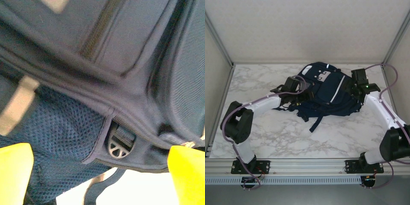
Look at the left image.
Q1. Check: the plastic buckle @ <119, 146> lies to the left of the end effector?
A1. Nope.

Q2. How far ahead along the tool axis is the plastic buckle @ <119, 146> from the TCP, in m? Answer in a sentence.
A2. The approach depth from the fingertips to the plastic buckle @ <119, 146> is about 0.060 meters.

